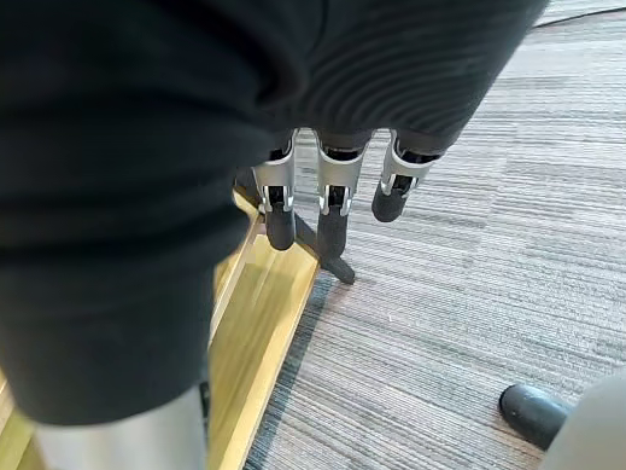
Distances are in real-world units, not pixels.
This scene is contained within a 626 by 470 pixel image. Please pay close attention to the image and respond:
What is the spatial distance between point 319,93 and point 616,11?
0.867 metres

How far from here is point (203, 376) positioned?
59 millimetres

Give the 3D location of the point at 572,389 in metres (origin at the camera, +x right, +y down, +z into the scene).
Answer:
(0.338, 0.201, 0.469)

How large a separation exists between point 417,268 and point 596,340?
255 millimetres

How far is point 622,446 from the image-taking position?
12.7cm

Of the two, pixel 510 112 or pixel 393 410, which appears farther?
pixel 510 112

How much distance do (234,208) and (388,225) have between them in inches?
25.18

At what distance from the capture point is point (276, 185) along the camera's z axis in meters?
0.134

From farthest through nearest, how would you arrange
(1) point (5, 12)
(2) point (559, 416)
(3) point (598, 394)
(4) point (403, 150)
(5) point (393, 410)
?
(5) point (393, 410)
(2) point (559, 416)
(3) point (598, 394)
(4) point (403, 150)
(1) point (5, 12)

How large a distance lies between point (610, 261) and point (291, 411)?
53.6 centimetres

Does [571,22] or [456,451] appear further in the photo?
[571,22]

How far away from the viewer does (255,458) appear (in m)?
0.614

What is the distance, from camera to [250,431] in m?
0.537

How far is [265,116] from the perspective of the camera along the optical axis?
57 mm

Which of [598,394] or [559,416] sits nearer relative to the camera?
[598,394]

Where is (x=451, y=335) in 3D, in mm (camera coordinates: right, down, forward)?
(214, 155, 559)

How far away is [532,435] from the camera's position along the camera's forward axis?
455 millimetres

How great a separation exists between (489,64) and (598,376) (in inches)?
22.22

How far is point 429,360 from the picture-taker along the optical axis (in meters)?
0.557

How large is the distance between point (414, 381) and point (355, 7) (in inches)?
23.14

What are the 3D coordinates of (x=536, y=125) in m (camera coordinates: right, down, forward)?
(0.376, -0.184, 0.636)

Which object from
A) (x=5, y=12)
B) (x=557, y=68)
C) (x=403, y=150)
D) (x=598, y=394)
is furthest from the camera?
(x=557, y=68)

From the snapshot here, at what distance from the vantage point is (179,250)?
1.93 inches
